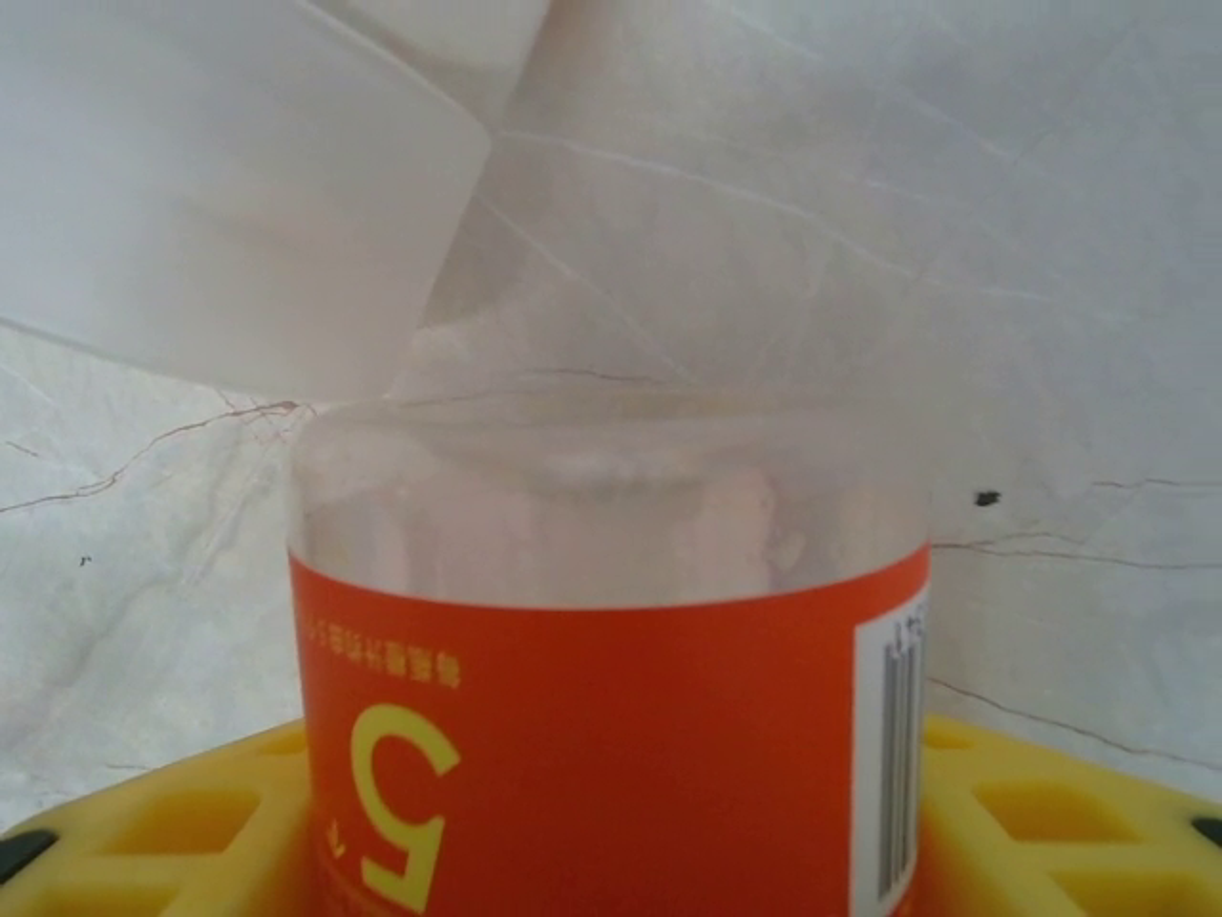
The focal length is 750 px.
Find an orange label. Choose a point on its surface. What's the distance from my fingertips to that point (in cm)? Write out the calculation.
Where the fingertips would meet: pixel (614, 744), depth ≈ 9.3 cm
Orange label: pixel (516, 763), depth ≈ 5.4 cm
Forward = object depth - fingertip depth = 5.4 - 9.3 = -3.9 cm
Right of the fingertips ≈ -0.8 cm
Down from the fingertips ≈ -1.3 cm
Distance = √(forward² + right² + down²) = √((-3.9)² + (-0.8)² + (-1.3)²) = 4.2 cm
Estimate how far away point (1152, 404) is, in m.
0.09
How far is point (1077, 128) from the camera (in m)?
0.09
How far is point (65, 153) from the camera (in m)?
0.06
